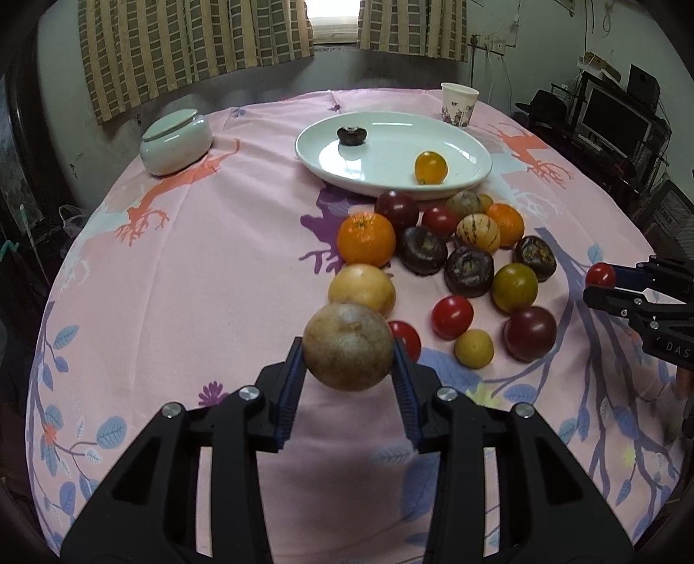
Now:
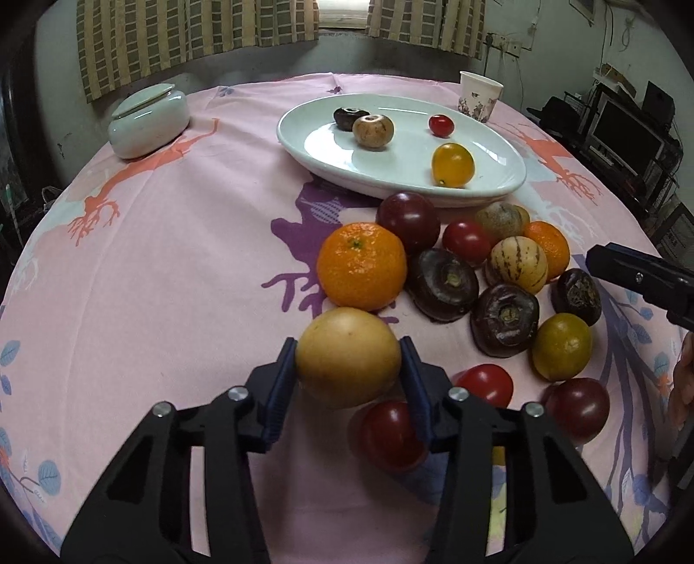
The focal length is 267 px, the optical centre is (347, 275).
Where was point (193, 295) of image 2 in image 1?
[248, 269]
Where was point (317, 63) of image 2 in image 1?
[315, 76]
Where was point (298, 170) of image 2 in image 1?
[313, 179]
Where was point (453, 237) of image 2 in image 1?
[428, 219]
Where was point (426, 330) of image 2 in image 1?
[413, 281]
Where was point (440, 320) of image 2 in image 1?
[422, 273]
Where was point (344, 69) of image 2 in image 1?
[340, 83]
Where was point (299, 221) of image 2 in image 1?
[321, 216]
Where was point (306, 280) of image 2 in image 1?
[329, 253]
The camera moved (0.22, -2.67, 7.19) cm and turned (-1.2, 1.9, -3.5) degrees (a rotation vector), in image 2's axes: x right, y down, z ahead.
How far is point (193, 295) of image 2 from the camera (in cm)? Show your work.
Match in image 1: (248, 269)
Lens distortion: too large to triangulate
Estimated depth ≈ 14.3 cm
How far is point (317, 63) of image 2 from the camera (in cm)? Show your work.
Match in image 1: (315, 76)
Lens distortion: too large to triangulate
Estimated depth ≈ 74.6 cm
